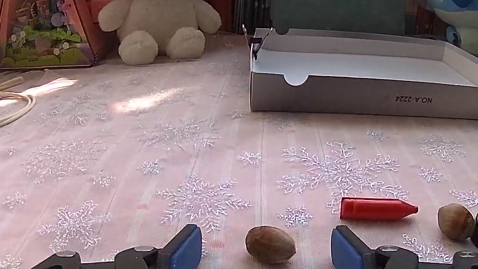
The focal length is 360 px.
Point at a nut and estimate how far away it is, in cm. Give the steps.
Position in the image: (269, 244)
Edges: (245, 245), (295, 245)
Span in pixels = 295 - 245 = 50 px
Physical span ≈ 2.3 cm
Distance = focal length · physical span / span in pixels = 360 · 2.3 / 50 = 16.6 cm
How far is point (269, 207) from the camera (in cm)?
20.0
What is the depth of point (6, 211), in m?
0.176
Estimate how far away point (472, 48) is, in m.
0.503
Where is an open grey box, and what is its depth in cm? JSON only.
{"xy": [386, 103], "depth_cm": 30.6}
